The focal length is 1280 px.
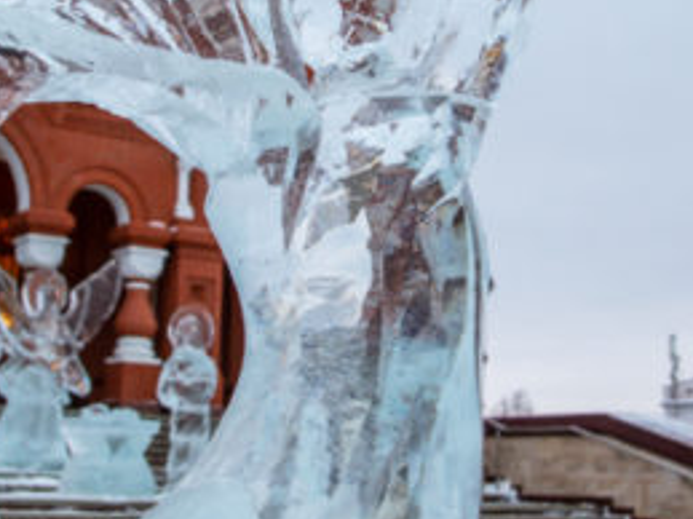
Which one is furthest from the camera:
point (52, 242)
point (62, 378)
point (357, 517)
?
point (52, 242)

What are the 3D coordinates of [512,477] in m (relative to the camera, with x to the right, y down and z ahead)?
(1.70, 2.21, 13.35)

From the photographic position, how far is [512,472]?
13358 mm

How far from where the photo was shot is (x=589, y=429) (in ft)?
42.1

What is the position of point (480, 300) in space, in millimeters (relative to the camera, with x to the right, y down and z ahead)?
(153, 46, 1468)

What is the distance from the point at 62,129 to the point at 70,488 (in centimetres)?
826

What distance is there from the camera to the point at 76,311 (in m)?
12.2

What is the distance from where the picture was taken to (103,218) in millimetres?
21668

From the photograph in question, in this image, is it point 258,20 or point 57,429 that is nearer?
point 258,20

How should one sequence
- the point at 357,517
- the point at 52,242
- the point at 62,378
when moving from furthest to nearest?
the point at 52,242
the point at 62,378
the point at 357,517

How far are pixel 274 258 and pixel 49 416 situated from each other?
11248mm

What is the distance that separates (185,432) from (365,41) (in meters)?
10.5

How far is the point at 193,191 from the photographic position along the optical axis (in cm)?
1979

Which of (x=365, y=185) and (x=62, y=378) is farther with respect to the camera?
(x=62, y=378)

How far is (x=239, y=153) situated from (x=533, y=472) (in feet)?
39.8

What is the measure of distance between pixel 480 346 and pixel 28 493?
32.4 ft

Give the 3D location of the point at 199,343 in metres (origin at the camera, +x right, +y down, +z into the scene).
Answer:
(-1.34, 0.75, 11.73)

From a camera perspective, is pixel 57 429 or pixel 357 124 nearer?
pixel 357 124

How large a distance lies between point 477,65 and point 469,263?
22cm

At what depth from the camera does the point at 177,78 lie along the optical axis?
1.32m

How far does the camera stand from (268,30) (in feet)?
4.80

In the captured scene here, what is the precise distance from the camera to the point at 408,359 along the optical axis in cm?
139

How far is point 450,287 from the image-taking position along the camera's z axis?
4.67ft
